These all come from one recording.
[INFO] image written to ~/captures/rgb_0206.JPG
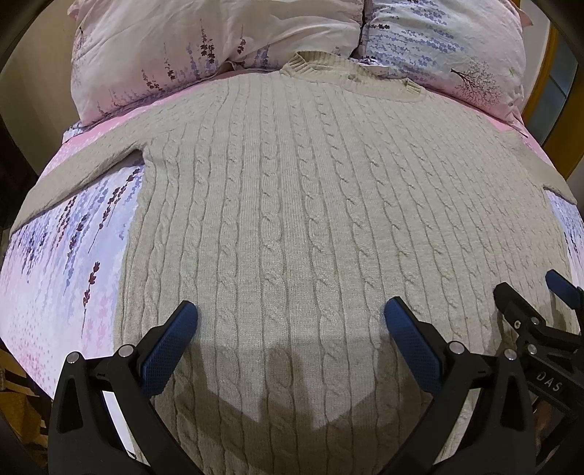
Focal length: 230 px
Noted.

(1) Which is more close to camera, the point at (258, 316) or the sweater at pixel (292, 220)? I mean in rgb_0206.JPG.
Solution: The point at (258, 316).
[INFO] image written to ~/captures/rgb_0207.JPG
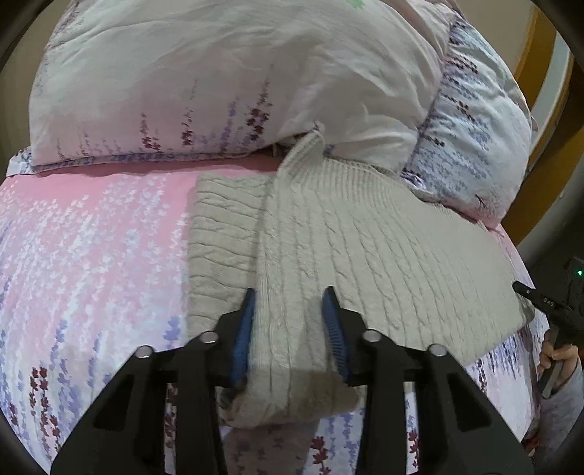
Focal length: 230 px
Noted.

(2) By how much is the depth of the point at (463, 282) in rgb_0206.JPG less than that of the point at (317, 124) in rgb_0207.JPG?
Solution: 0.08 m.
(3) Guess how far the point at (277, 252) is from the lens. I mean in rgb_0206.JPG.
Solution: Approximately 0.12 m.
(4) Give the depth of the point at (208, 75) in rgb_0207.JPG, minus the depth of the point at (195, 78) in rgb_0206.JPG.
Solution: -0.13 m.
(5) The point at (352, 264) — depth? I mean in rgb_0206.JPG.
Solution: Approximately 0.12 m.
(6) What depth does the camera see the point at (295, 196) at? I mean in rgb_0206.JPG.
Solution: Approximately 0.14 m.
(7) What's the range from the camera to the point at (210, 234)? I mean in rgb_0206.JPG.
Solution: Approximately 0.13 m.
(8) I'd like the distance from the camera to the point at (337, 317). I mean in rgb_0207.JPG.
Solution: Approximately 0.09 m.
